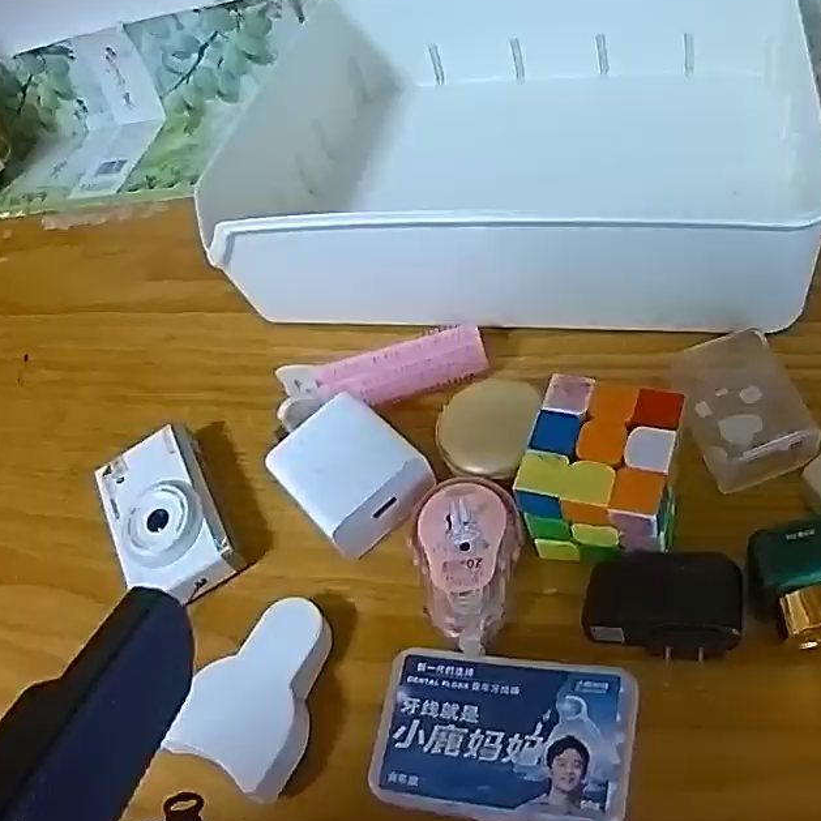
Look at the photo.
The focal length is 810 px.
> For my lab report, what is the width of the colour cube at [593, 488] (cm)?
The colour cube at [593, 488] measures 5.4 cm across.
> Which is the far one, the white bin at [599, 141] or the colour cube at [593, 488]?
Comparing how far the white bin at [599, 141] and the colour cube at [593, 488] are from the camera, the farther is the white bin.
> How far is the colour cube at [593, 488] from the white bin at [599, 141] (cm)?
Going straight from the colour cube at [593, 488] to the white bin at [599, 141] covers 27.4 cm.
